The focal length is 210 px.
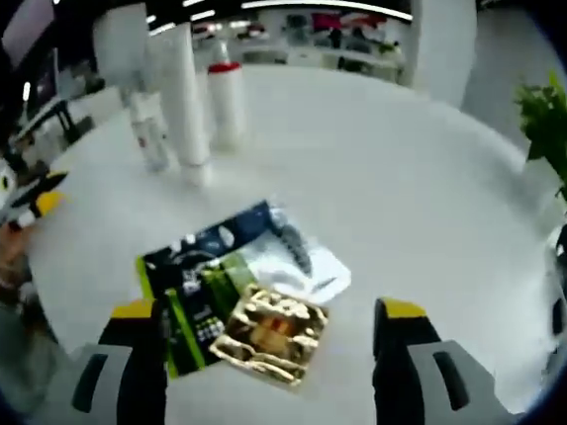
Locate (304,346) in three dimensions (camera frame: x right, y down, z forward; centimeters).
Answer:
(1.6, 9.4, 12.5)

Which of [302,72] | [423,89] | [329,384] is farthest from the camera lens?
[423,89]

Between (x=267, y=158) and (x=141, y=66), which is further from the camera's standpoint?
(x=141, y=66)

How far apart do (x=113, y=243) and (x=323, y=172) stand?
0.299m

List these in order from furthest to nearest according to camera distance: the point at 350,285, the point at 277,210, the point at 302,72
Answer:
1. the point at 302,72
2. the point at 277,210
3. the point at 350,285

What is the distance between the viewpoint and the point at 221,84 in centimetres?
22.4

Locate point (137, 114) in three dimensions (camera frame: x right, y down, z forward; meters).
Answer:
(-0.184, -0.126, 0.198)

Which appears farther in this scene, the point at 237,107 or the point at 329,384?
the point at 237,107

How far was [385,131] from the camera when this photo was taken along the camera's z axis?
0.385 m

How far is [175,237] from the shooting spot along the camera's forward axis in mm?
206

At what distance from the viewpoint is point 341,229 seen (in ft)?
0.745

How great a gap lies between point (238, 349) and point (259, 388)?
0.124ft

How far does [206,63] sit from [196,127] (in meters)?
2.900

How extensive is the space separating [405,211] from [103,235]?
40.4 centimetres

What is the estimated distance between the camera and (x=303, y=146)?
12.76 inches

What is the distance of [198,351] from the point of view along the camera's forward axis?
124 millimetres

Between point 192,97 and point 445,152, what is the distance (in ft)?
1.657

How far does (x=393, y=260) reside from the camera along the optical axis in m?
0.200

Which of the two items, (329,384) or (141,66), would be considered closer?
(329,384)

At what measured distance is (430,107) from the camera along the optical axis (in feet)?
1.860

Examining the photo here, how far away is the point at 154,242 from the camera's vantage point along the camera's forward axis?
199mm

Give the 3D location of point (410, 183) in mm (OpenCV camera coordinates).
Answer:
(206, -46, 295)

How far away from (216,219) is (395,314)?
0.199 m
